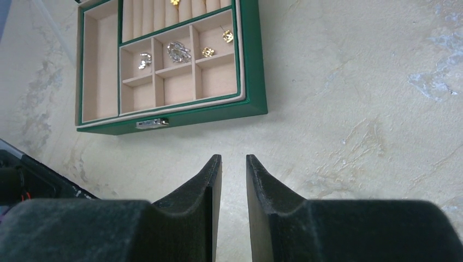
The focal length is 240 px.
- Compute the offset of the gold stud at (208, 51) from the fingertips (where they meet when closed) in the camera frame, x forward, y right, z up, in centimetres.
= 9.4, -2.7, 10.1
